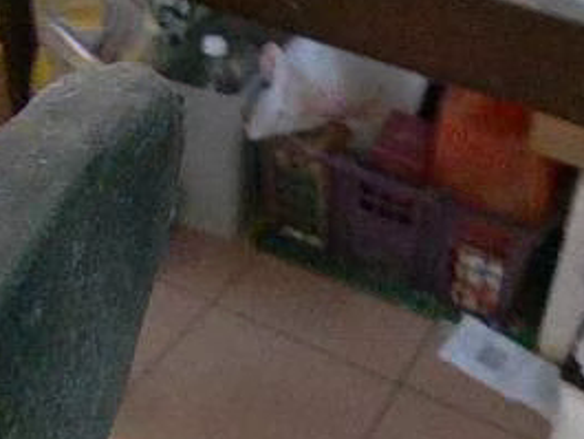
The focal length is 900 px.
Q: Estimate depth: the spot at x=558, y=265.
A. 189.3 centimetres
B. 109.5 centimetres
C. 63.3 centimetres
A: B
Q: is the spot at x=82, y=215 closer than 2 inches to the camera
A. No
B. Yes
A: A
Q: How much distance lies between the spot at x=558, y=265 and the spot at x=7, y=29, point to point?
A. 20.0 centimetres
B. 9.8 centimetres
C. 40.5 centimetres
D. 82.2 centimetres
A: D
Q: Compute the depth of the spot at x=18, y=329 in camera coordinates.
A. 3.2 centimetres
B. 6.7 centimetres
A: B
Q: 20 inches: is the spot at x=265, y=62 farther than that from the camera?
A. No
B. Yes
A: B
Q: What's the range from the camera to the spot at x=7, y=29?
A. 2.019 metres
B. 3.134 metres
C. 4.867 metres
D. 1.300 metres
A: D
